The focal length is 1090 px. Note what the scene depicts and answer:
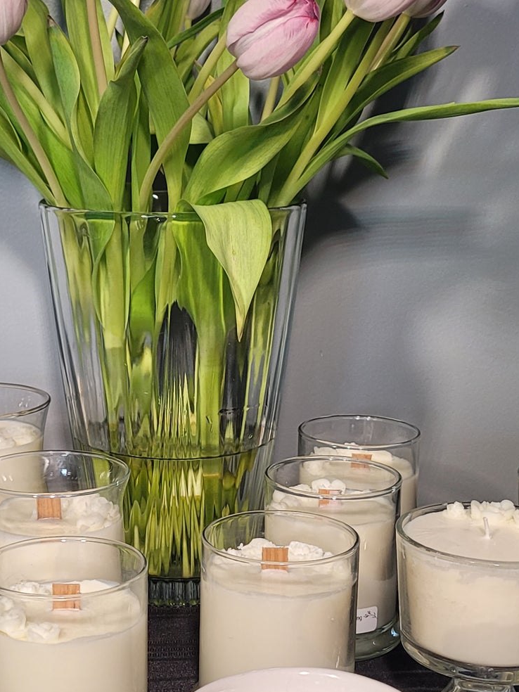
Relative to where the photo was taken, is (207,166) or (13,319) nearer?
(207,166)

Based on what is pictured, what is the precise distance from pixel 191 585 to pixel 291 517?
8.1 inches

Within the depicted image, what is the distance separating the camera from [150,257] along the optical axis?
35.3 inches

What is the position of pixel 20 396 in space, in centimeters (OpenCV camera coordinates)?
(-23, 5, 105)

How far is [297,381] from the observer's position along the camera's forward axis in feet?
3.82

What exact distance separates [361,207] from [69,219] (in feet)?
1.16

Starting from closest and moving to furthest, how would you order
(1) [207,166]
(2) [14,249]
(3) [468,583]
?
(3) [468,583], (1) [207,166], (2) [14,249]

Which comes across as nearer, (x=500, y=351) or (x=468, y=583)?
(x=468, y=583)

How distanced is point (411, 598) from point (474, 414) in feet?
1.57

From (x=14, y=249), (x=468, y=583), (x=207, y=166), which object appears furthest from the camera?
(x=14, y=249)

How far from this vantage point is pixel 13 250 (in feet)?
3.65

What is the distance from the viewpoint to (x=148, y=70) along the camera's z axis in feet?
2.72

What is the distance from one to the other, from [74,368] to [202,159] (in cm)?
23

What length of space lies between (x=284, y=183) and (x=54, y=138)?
20cm

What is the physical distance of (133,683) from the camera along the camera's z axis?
2.27 feet

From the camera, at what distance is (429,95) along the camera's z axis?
3.67 ft

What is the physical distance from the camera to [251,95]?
1068 mm

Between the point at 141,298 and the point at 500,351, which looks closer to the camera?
the point at 141,298

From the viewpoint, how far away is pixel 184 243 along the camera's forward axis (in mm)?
882

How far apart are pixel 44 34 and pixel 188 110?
0.52ft

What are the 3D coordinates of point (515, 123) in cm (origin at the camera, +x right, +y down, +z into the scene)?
(26, -23, 115)

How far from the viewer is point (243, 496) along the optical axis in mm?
974

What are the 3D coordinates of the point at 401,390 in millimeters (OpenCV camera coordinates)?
(153, 49, 1185)
